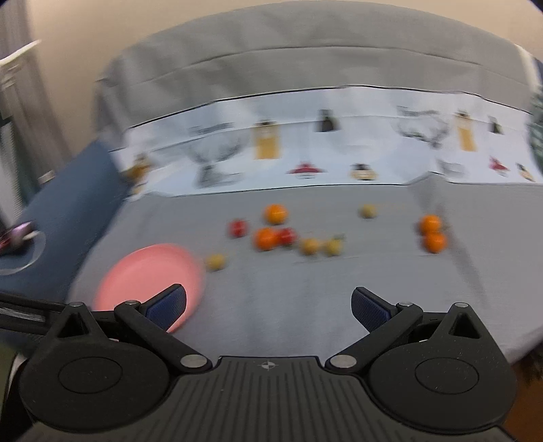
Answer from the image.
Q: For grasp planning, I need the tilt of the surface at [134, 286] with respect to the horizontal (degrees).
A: 5
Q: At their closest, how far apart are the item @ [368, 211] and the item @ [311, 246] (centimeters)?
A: 11.9
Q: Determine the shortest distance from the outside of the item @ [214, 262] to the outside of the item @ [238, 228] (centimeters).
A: 5.1
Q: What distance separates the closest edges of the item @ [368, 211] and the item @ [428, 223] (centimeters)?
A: 8.8
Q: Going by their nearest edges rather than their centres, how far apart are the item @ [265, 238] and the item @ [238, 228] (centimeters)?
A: 1.9
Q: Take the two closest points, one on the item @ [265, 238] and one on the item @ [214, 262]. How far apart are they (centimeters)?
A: 5.7
